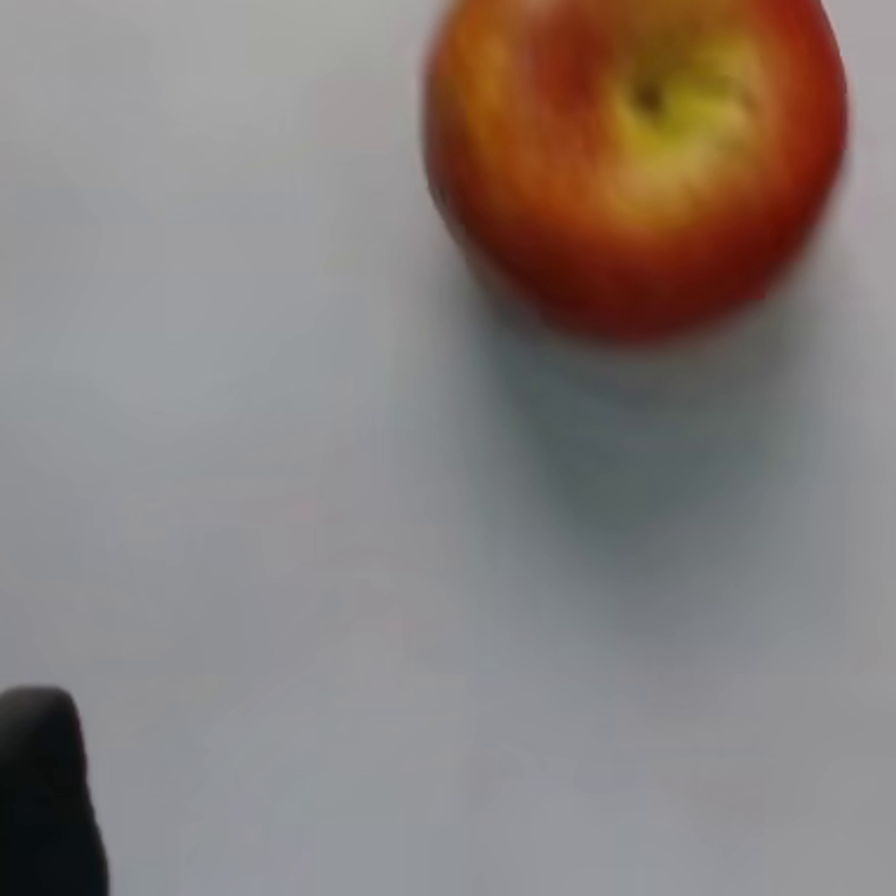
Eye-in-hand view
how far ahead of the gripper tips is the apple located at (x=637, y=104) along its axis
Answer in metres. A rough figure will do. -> Still 0.15 m.
